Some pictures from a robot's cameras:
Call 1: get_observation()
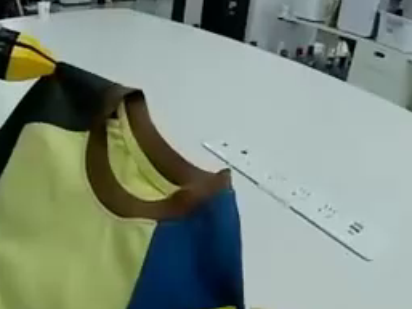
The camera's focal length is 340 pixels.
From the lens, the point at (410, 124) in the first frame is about 68 cm away.
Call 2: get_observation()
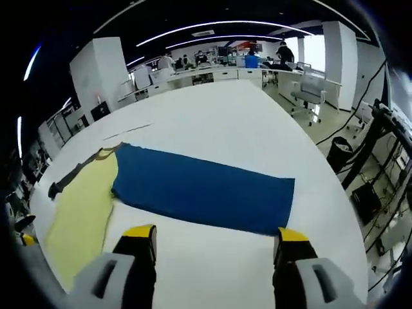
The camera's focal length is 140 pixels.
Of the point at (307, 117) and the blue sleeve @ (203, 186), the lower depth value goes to the blue sleeve @ (203, 186).
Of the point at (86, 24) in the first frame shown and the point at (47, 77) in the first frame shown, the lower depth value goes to the point at (47, 77) in the first frame shown.
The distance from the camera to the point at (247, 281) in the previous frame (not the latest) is 29 cm.
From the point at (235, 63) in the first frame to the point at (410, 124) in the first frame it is 50 cm.
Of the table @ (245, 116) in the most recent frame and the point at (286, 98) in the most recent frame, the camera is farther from the point at (286, 98) in the most recent frame.
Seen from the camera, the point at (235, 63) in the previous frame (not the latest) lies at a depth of 92 cm.
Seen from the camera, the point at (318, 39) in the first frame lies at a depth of 306 cm.
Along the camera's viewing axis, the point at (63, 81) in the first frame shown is 27 cm out.
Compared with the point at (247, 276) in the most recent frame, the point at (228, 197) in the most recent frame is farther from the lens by 8 cm.
